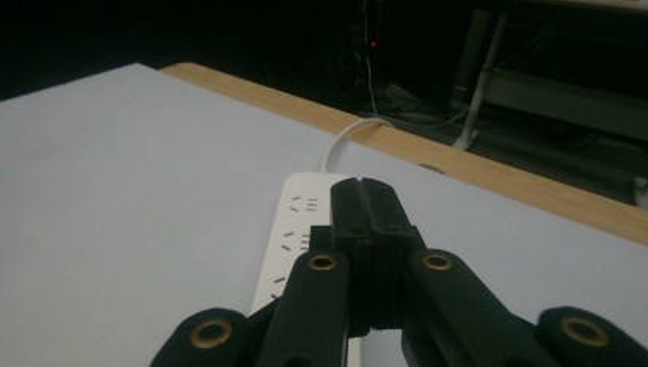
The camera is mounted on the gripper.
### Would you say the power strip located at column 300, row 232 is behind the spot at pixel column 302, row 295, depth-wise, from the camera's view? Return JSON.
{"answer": true}

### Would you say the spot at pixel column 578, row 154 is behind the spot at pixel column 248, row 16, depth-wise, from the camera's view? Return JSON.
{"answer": true}

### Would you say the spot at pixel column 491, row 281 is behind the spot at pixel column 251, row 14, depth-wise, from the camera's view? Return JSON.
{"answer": false}

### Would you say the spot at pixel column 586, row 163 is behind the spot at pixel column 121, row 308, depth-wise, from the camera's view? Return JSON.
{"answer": true}

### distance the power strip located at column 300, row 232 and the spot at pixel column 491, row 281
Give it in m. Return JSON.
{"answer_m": 0.158}

